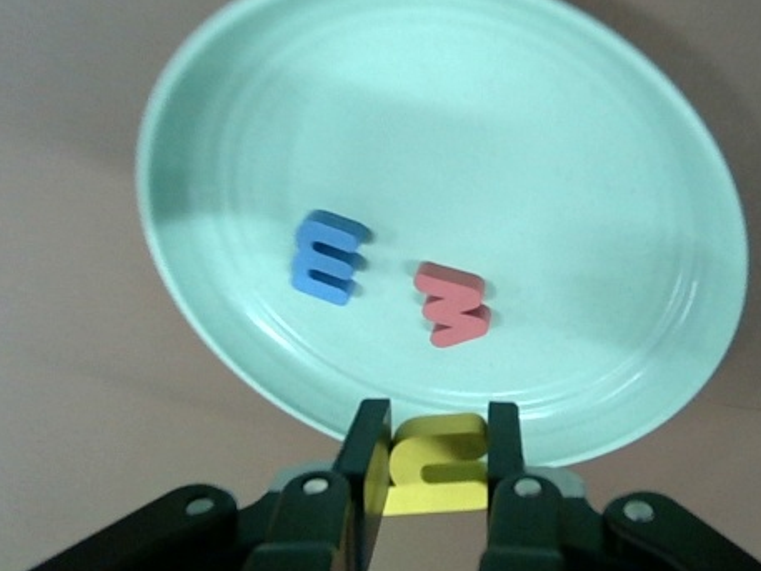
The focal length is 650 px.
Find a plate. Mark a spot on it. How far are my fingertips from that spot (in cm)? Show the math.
Where the fingertips would meet: pixel (437, 457), depth ≈ 16.4 cm
Plate: pixel (437, 105), depth ≈ 20.5 cm
Forward = object depth - fingertip depth = 20.5 - 16.4 = 4.1 cm
Right of the fingertips ≈ -0.3 cm
Down from the fingertips ≈ -9.6 cm
Total distance = √(forward² + right² + down²) = √(4.1² + (-0.3)² + (-9.6)²) = 10.4 cm
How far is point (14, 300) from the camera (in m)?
0.305
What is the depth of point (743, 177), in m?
0.203
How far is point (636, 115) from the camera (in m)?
0.188
